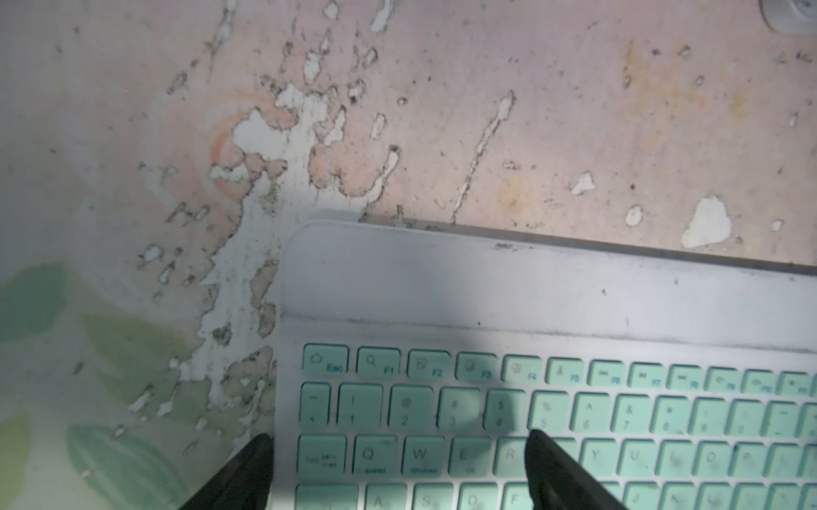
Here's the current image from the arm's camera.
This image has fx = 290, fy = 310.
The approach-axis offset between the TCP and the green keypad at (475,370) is 0.007 m.
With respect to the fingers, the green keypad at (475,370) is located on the right.
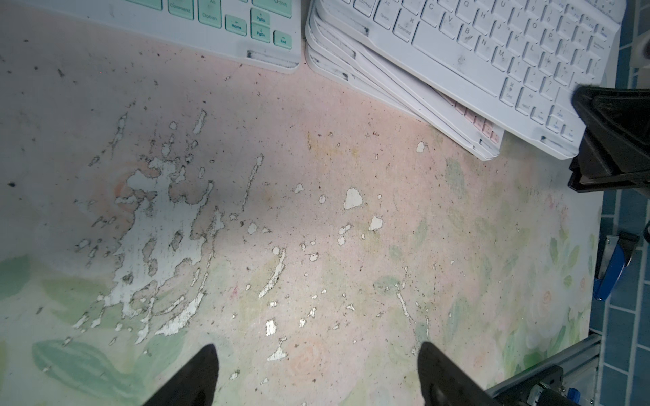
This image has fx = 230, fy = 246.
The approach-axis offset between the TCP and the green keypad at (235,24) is 0.130 m.
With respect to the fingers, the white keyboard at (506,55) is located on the right.
